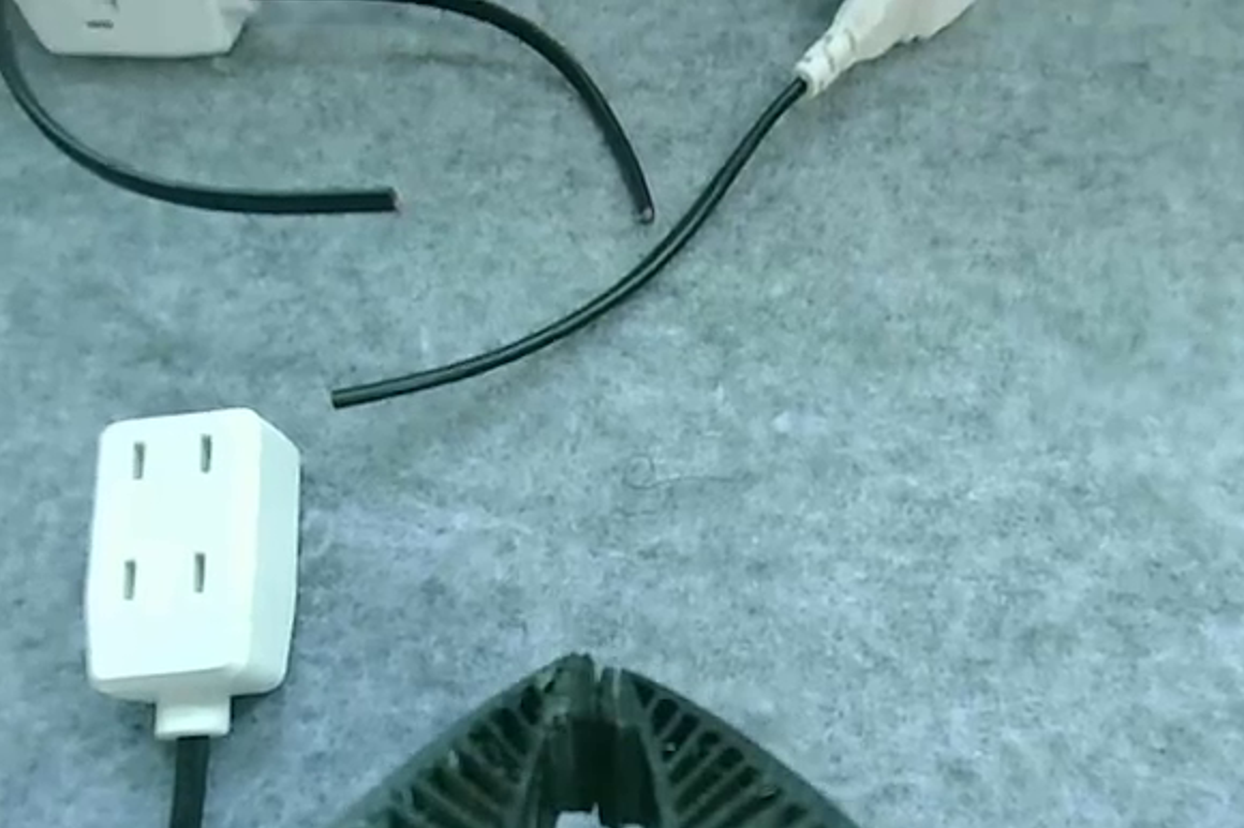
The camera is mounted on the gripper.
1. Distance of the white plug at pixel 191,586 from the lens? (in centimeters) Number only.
16.2
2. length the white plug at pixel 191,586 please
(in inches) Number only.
2.2
